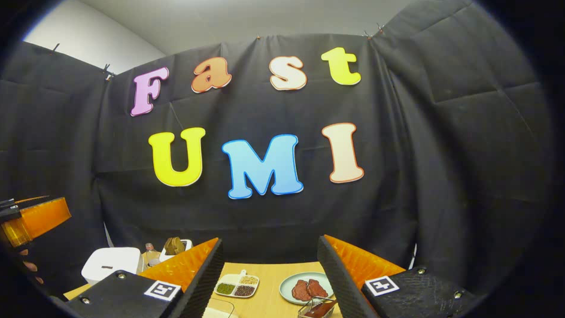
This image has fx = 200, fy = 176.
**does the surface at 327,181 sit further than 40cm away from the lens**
yep

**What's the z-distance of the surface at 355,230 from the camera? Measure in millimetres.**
approx. 833mm

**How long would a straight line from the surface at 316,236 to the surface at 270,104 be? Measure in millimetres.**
approx. 748mm

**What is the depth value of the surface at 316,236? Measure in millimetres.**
approx. 850mm

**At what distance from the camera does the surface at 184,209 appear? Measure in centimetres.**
approx. 83.0cm

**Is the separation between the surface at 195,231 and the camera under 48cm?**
nope

